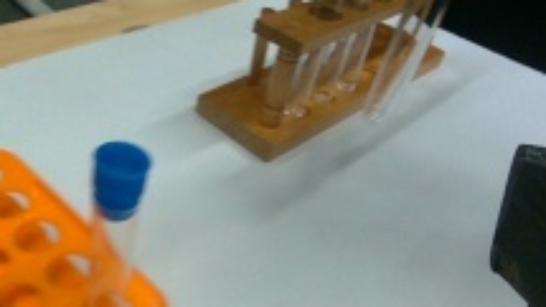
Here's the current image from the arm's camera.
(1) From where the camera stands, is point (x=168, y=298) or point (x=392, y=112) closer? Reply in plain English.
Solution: Point (x=168, y=298), I think.
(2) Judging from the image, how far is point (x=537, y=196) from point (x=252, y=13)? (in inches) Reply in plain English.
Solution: About 18.9 inches.
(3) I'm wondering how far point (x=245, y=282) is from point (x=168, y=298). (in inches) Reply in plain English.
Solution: Roughly 1.6 inches.
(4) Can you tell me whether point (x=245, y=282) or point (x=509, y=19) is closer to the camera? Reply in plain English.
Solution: Point (x=245, y=282) is closest.
